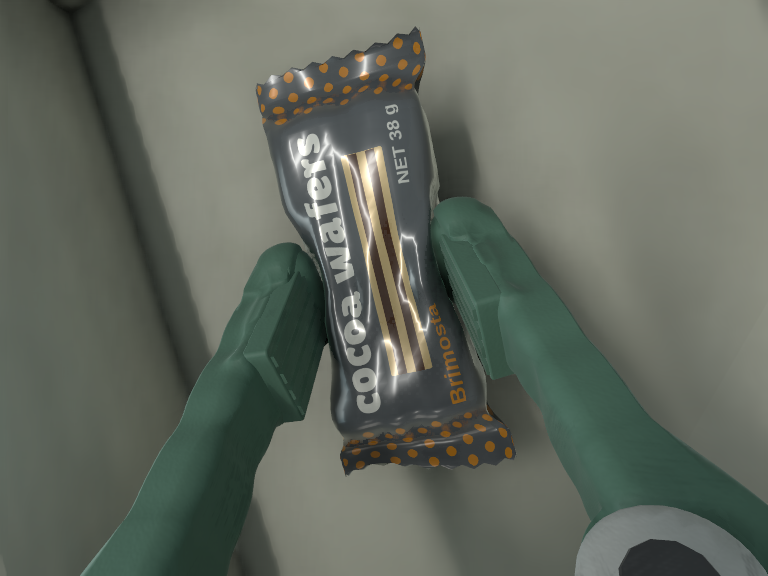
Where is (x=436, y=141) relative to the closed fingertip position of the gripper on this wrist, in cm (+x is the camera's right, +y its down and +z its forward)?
(1.8, -4.3, 3.0)

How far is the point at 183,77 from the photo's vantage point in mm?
186

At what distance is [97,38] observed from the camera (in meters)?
0.194

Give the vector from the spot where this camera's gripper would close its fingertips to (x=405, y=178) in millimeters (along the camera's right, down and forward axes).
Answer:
(6, -21, -15)

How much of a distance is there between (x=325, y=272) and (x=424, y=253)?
0.98 inches

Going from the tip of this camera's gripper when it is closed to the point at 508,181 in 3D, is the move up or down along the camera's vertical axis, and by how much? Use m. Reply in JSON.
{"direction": "up", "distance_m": 0.029}

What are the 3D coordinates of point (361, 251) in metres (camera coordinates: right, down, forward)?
(-0.005, -0.009, 0.123)

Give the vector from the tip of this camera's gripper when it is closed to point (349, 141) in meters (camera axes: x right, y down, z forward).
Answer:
(-0.007, -0.031, -0.013)

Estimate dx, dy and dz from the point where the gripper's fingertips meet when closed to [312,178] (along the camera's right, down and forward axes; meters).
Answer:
(-0.017, -0.022, -0.011)

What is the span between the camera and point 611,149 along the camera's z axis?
0.154 metres

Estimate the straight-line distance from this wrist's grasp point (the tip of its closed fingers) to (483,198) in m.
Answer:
0.049

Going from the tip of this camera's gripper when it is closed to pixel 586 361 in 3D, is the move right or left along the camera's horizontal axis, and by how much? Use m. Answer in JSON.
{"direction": "right", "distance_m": 0.032}

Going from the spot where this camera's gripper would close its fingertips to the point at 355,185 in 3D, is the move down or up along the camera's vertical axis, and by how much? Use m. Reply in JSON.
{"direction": "up", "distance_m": 0.020}

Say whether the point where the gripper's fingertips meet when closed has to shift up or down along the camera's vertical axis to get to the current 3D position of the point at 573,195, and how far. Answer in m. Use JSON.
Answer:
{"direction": "up", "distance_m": 0.024}

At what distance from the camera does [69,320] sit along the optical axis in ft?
0.491

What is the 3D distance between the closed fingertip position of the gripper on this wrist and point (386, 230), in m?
0.017

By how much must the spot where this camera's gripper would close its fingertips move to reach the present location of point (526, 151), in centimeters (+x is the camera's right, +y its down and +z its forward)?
(4.6, -3.8, 2.4)

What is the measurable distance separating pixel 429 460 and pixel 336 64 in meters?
0.109

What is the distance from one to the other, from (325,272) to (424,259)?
0.081 ft

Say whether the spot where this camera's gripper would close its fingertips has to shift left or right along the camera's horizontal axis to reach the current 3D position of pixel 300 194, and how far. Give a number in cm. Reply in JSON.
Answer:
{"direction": "left", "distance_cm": 2.0}
